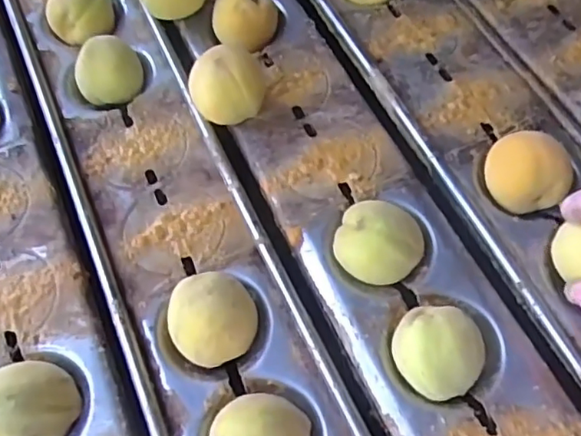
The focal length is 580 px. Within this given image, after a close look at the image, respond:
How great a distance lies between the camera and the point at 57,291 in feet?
1.521

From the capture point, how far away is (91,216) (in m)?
0.490

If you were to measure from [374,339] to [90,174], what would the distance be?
0.282 meters

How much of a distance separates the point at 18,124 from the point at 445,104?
1.277ft

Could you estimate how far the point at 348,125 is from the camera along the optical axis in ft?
1.709

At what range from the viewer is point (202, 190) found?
507mm

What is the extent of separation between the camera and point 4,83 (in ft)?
1.842

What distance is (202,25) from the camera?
1.952 feet

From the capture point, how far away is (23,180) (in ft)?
1.664

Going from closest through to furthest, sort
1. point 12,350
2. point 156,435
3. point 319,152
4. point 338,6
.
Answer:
1. point 156,435
2. point 12,350
3. point 319,152
4. point 338,6

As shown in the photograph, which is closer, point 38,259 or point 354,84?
point 38,259

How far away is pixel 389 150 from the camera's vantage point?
0.506m

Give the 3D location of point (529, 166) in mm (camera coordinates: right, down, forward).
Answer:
(186, -40, 452)

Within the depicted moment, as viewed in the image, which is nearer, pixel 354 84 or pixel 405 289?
pixel 405 289

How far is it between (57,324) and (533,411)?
354 millimetres

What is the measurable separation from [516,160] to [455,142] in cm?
6.1

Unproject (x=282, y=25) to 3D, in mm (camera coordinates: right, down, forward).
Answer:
(-8, -192, 584)

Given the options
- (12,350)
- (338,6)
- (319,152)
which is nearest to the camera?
(12,350)

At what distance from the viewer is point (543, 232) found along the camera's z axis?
1.516 feet

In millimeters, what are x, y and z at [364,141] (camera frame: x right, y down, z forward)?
(65, -67, 510)

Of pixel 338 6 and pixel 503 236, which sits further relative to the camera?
pixel 338 6

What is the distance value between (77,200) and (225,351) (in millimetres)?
189

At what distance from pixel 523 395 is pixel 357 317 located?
4.99 inches
